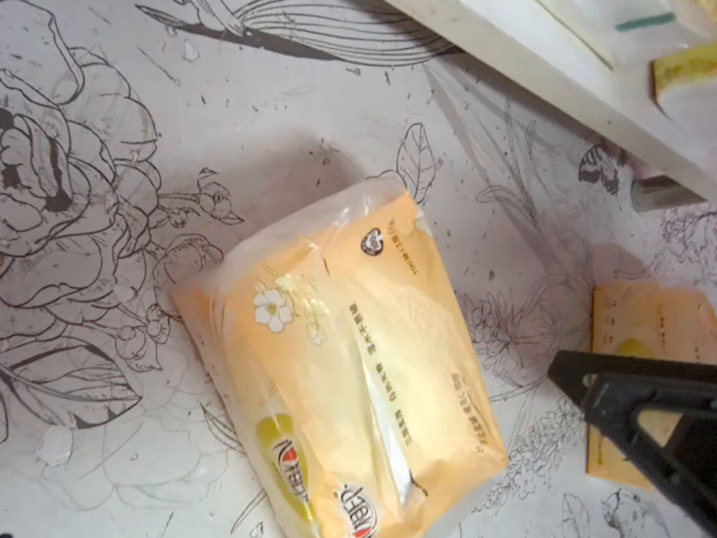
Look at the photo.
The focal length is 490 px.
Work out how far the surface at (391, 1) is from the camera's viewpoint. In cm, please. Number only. 18.6
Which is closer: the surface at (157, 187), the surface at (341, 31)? surface at (157, 187)
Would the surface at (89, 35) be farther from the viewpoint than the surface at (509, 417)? No
